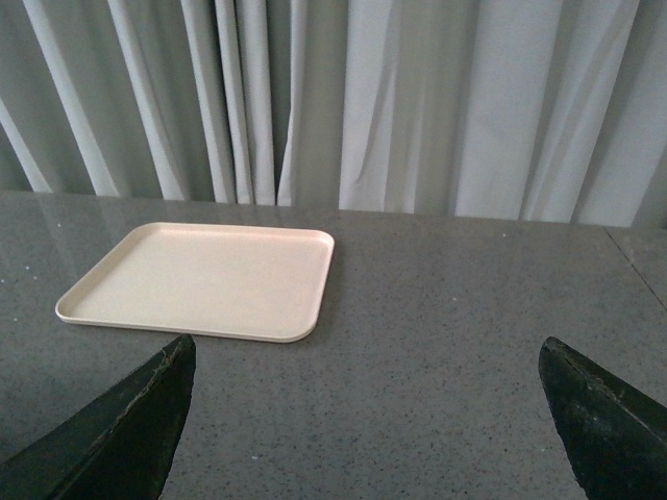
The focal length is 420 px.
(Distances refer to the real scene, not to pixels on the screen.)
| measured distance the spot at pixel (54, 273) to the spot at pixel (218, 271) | 8.6 inches. |
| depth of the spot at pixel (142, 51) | 23.7 inches. |
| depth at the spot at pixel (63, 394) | 15.0 inches. |
